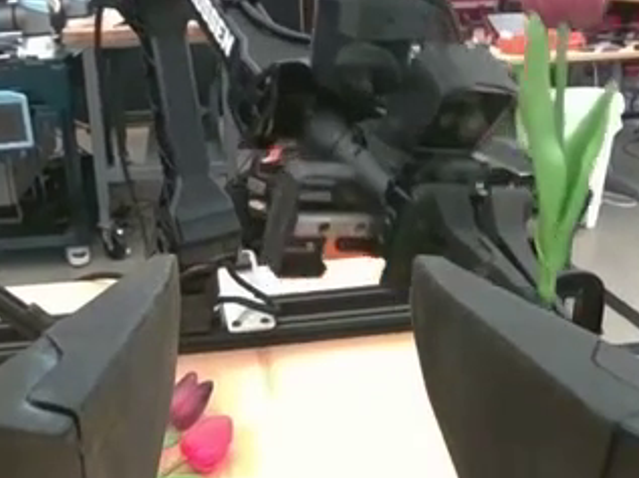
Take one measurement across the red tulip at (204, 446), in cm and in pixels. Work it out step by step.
Physical span ≈ 4.7 cm
Edges: (187, 464), (230, 421)
Span in the image = sqrt((230 - 187)^2 + (464 - 421)^2) = 61 px
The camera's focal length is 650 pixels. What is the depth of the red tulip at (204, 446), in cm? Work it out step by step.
Depth = focal length * physical span / span in the image = 650 * 4.7 / 61 = 50.1 cm
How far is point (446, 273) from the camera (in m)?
0.097
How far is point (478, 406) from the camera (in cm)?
8.2
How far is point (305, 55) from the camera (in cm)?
45.3
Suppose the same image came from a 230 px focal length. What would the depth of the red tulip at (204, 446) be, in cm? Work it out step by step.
Depth = focal length * physical span / span in the image = 230 * 4.7 / 61 = 17.7 cm
